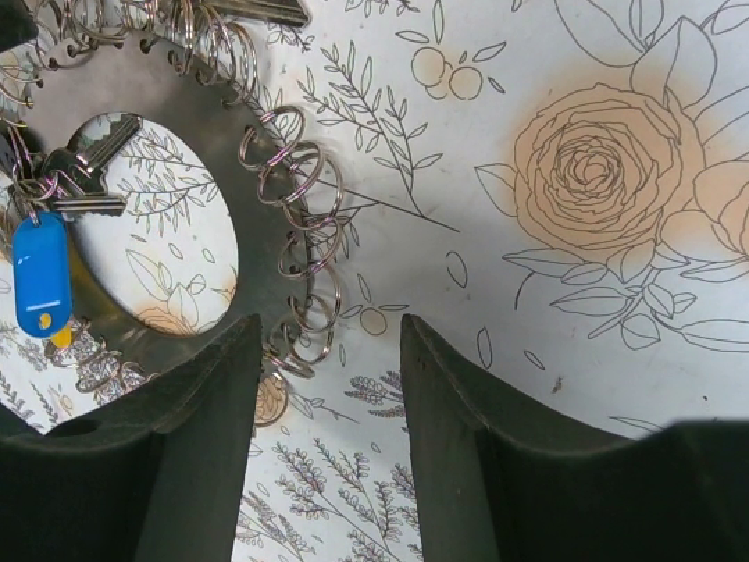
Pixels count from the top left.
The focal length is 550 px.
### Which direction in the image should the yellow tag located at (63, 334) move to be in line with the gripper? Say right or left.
right

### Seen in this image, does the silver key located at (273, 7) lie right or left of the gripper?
left

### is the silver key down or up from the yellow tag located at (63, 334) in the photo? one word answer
up

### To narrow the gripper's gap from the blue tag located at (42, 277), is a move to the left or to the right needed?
left

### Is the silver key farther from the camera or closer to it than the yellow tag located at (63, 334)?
closer

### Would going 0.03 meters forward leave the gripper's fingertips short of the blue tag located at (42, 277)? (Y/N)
Y

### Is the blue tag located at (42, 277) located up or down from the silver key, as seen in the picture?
down

